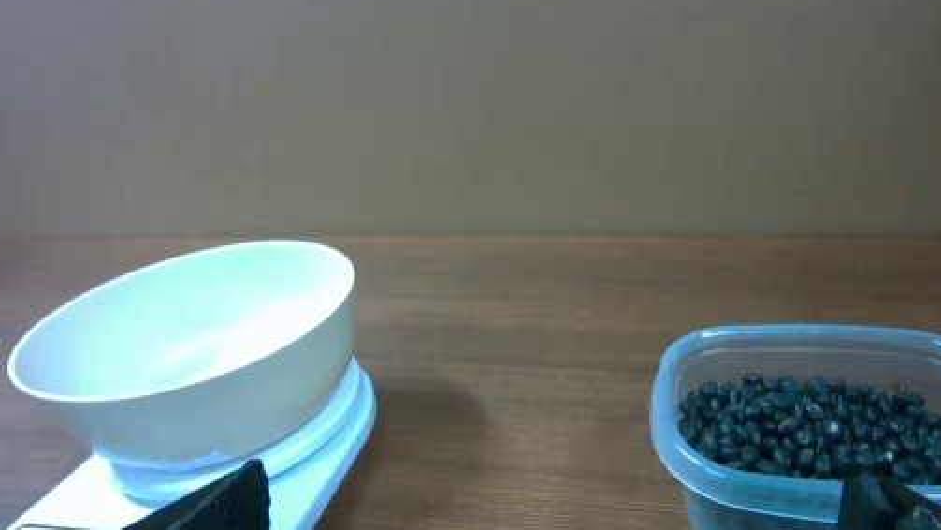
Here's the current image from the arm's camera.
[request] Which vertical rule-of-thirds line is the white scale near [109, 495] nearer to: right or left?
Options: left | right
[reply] left
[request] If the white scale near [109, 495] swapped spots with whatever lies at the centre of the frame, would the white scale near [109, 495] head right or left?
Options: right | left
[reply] right
